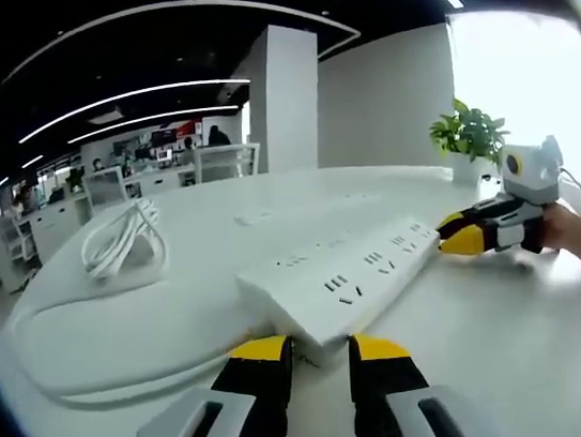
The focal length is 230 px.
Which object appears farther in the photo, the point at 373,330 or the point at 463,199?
the point at 463,199

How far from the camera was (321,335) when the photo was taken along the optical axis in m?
0.101

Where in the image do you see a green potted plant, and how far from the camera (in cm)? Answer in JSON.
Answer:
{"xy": [468, 139], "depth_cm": 62.4}

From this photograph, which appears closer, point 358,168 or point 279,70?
point 358,168

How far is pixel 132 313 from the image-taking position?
0.155 metres

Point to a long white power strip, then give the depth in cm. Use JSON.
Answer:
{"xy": [342, 275], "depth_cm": 13.9}

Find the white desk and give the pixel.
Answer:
(519, 337)

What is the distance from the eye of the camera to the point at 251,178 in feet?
2.696

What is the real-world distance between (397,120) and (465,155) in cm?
208.3

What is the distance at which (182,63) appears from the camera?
3047mm

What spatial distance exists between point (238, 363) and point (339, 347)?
0.057 metres

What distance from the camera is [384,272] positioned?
148mm

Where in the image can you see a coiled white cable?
[121, 243]

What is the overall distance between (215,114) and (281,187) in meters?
5.240

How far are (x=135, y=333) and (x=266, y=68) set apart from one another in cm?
326.9

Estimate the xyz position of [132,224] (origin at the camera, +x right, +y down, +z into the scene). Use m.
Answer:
(-0.206, 0.004, 0.241)

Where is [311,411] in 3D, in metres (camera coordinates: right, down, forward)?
(0.008, 0.097, 0.083)

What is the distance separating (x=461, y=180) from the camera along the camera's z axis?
0.711 meters

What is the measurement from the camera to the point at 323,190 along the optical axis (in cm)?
57.3

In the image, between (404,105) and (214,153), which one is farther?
(404,105)

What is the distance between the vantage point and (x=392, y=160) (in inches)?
102.62
